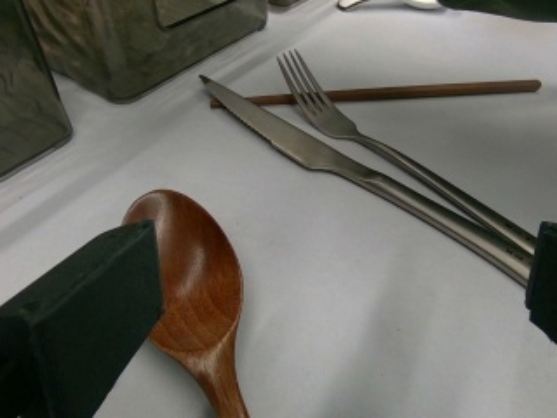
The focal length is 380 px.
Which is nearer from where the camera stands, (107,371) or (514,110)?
(107,371)

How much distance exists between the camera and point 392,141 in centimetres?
22.1

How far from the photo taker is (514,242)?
171 mm

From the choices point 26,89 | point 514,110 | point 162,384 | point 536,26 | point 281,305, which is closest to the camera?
point 162,384

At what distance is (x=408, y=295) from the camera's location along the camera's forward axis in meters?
0.153

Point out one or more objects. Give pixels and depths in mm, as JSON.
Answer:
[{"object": "fork", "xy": [335, 122], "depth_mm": 224}, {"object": "knife", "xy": [333, 161], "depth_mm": 199}, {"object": "wooden spoon", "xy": [194, 279], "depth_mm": 145}]

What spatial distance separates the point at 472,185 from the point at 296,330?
132 mm

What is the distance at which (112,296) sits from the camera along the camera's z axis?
7.0 cm

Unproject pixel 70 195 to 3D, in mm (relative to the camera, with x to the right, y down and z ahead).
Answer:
(-92, -6, 176)

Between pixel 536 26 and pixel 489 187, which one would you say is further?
pixel 536 26

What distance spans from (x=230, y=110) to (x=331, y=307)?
0.419ft

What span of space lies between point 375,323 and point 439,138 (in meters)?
0.136

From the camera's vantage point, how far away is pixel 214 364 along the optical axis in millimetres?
120

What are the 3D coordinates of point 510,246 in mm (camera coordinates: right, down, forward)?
(109, 18, 168)

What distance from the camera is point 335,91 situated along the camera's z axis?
0.807ft

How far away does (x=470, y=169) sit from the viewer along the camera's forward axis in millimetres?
210

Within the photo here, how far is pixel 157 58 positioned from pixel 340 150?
118 mm

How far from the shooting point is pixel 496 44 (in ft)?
1.083
